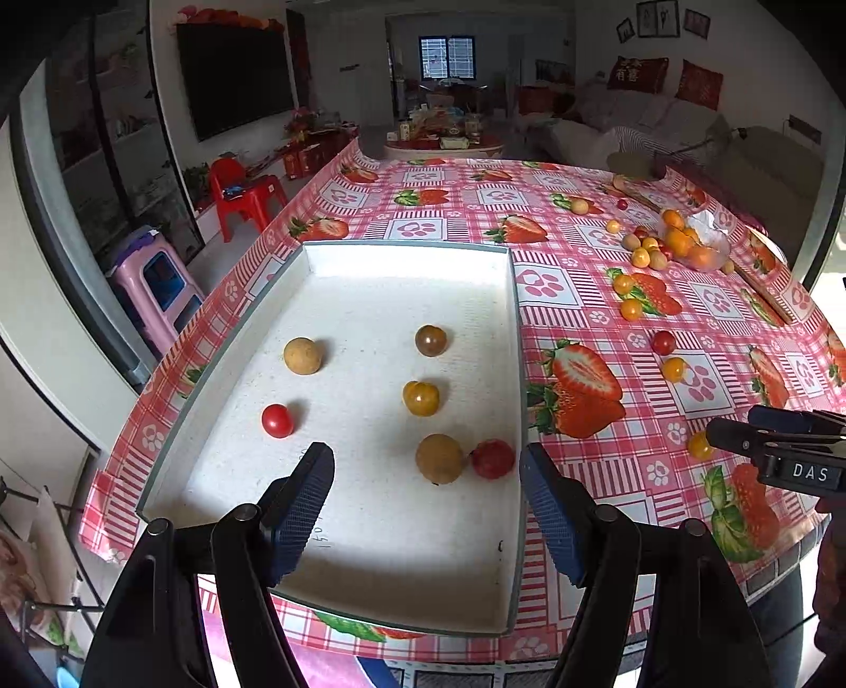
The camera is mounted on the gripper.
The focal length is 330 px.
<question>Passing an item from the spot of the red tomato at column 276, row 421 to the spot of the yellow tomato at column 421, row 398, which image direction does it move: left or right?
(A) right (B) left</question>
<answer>A</answer>
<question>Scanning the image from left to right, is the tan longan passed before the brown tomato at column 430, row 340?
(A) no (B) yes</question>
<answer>B</answer>
